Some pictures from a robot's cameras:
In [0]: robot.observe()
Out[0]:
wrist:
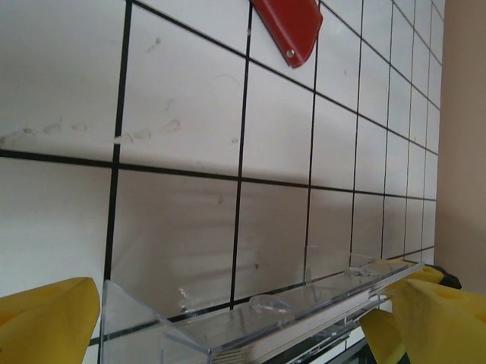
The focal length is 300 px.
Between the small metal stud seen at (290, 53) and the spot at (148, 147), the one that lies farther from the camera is the small metal stud seen at (290, 53).
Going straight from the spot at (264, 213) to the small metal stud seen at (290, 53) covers fourteen centimetres.
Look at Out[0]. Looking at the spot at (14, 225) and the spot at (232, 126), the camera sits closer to the spot at (14, 225).
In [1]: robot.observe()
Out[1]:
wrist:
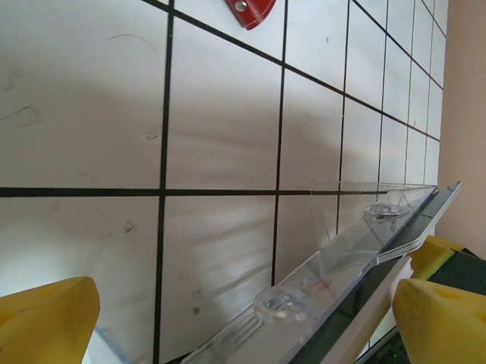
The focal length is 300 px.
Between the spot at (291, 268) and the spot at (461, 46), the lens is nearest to the spot at (291, 268).
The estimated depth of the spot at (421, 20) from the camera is forty-seven centimetres.
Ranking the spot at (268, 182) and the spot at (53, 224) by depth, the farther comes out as the spot at (268, 182).
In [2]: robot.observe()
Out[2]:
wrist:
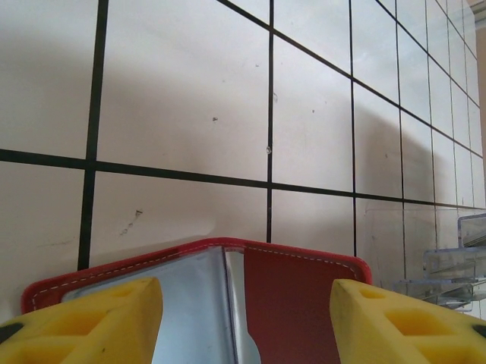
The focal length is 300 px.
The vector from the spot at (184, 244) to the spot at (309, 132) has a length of twelve centimetres.
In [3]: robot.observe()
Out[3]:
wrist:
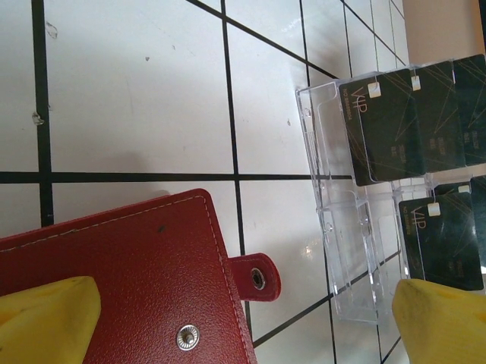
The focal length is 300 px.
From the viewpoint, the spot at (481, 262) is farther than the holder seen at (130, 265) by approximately fifteen centimetres.
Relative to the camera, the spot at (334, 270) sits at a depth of twenty-six centimetres.
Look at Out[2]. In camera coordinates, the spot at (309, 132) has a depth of twenty-one centimetres.
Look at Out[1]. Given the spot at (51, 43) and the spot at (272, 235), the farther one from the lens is the spot at (272, 235).
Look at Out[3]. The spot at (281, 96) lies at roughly twenty-three centimetres from the camera.
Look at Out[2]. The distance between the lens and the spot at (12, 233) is ten centimetres.
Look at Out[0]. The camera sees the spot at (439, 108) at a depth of sixty-five centimetres.
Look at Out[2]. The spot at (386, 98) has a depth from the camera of thirty centimetres.
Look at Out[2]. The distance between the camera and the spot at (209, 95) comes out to sixteen centimetres.
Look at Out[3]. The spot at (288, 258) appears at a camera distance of twenty-one centimetres.
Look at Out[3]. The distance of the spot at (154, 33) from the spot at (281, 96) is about eleven centimetres.
